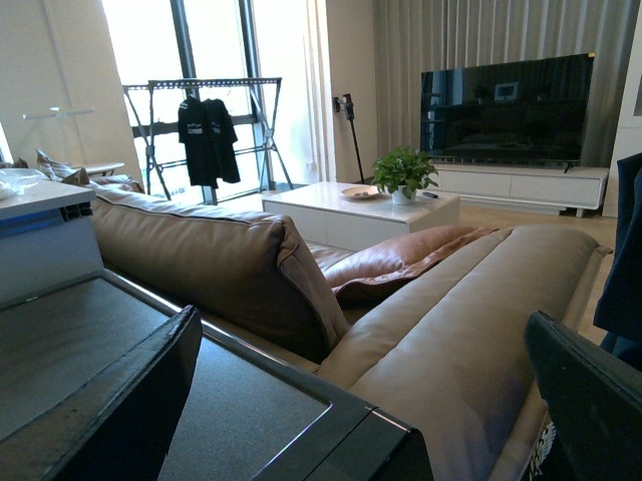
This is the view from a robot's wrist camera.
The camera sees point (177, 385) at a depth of 84 mm.
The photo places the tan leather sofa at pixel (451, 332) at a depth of 591 mm.
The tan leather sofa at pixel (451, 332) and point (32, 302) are 570 mm apart.
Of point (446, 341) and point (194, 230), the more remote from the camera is point (194, 230).
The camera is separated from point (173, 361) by 82 mm.
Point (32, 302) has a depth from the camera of 503 mm.
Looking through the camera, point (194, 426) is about 287 mm away.
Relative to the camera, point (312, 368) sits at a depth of 593 mm.
